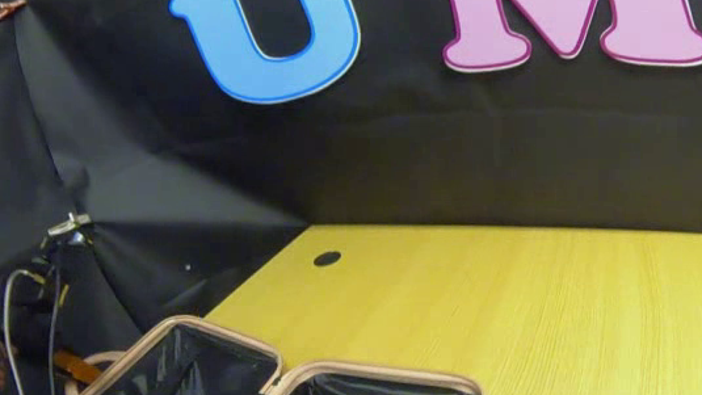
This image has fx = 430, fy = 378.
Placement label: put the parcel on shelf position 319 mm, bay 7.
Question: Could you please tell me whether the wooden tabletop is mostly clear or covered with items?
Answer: The visible part of the tabletop is mostly clear.

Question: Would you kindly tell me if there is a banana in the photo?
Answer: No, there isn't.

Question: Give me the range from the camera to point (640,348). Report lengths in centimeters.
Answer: I'd say 38.0 cm.

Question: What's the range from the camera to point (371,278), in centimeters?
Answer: About 69.3 cm from the camera.

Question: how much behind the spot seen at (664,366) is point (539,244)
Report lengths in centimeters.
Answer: Roughly 30.9 cm.

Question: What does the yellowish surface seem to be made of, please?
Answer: It seems to be made of wood or a wood-effect laminate.

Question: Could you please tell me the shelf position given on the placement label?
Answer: 319 mm

